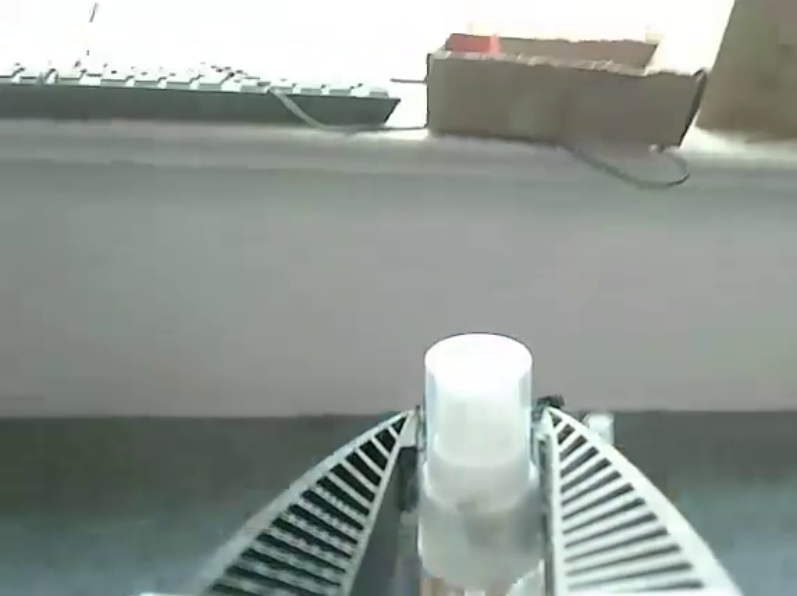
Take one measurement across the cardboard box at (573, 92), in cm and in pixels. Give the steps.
True size ≈ 18.2 cm
Endpoints: (428, 87), (700, 97)
Apparent size = √((700 - 428)² + (97 - 87)²) = 272 px
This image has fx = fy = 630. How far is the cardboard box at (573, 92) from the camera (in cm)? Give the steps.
Depth = focal length · true size / apparent size = 630 · 18.2 / 272 = 42.2 cm
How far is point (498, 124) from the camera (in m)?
0.44
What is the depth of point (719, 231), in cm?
54.6
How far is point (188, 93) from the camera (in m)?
0.42
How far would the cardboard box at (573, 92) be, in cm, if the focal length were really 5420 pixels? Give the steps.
Depth = focal length · true size / apparent size = 5420 · 18.2 / 272 = 362.7 cm
